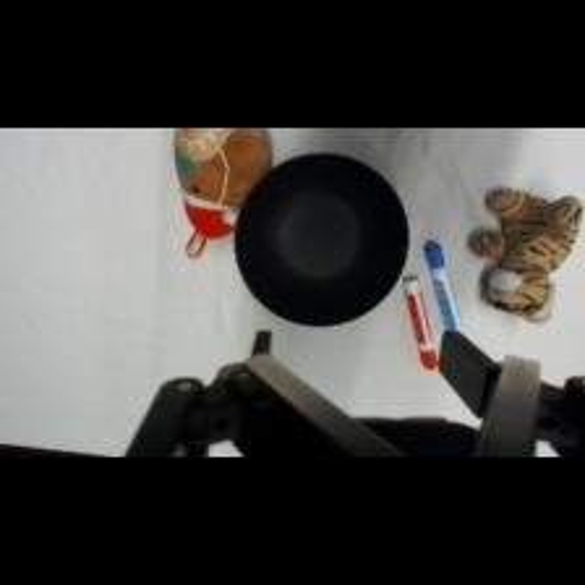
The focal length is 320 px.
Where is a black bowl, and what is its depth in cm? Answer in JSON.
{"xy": [322, 238], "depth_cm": 37.6}
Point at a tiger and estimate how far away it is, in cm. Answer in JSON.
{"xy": [528, 252], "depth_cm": 31.0}
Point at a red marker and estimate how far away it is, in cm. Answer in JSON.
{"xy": [419, 322], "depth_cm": 38.6}
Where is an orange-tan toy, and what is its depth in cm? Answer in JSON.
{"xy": [215, 168], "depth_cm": 29.7}
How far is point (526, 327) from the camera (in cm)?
39.8
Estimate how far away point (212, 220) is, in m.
0.328
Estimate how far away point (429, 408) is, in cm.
43.3
